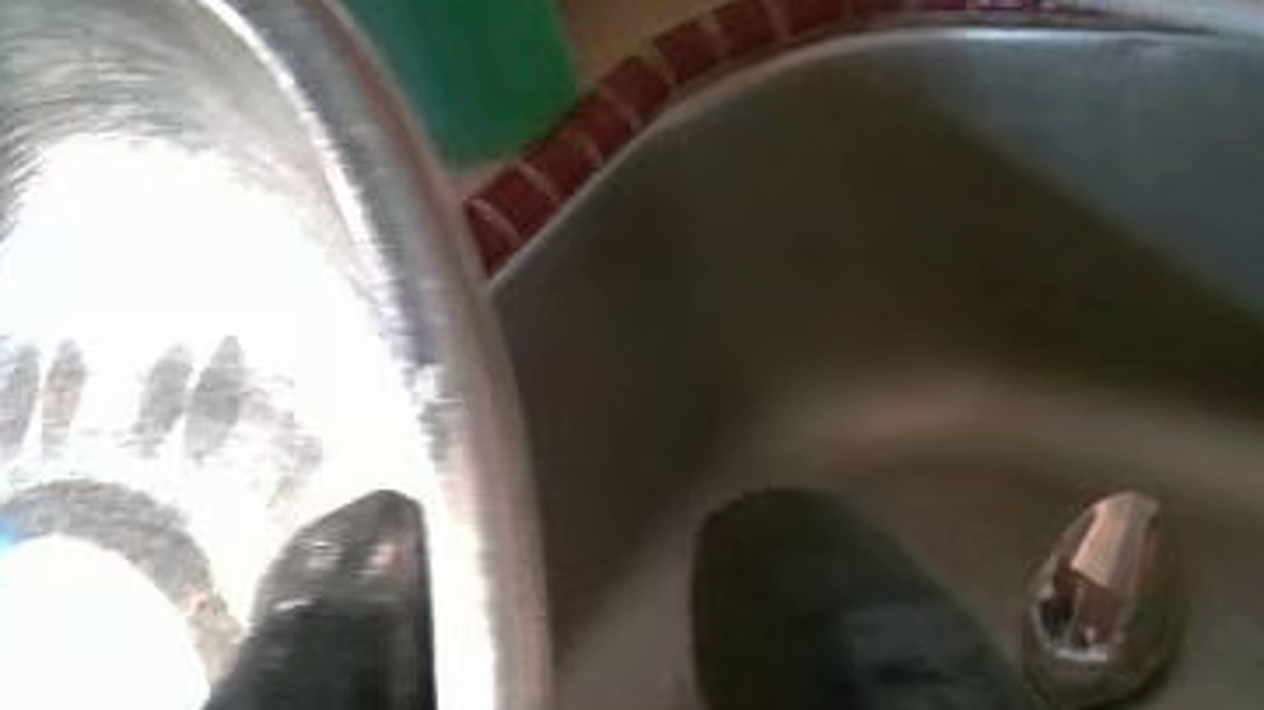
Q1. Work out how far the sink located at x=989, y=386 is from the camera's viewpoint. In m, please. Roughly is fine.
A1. about 0.43 meters

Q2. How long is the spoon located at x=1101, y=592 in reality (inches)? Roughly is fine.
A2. about 2 inches

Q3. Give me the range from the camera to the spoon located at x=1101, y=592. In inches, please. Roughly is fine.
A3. about 15 inches

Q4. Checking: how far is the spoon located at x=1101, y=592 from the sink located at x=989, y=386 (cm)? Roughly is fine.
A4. about 8 centimeters

